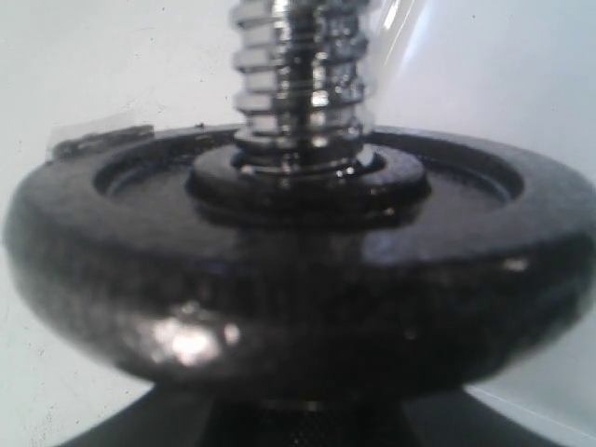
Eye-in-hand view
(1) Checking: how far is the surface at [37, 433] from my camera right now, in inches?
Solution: 9.5 inches
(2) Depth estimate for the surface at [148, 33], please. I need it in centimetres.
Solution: 33.6 centimetres
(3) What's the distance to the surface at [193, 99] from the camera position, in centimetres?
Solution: 29.5 centimetres
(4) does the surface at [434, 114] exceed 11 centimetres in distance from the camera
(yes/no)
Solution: yes
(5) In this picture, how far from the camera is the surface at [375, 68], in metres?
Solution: 0.255 metres
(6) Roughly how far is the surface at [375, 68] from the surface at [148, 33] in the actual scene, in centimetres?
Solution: 17.8 centimetres
